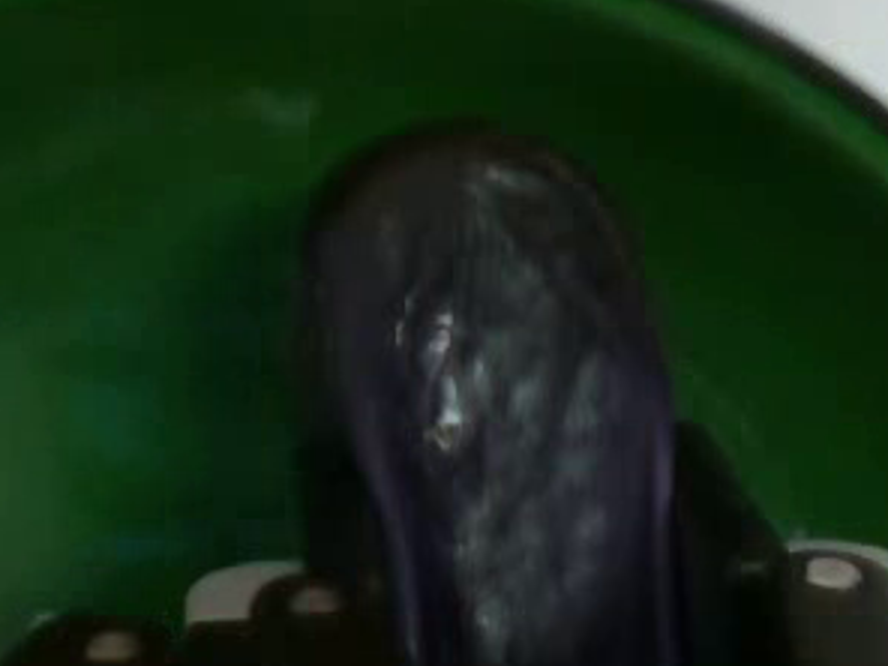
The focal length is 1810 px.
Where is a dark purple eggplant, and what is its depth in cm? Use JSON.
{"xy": [499, 445], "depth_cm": 18.0}
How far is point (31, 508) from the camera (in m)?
0.238
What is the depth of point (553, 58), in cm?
22.3
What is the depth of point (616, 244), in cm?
19.1
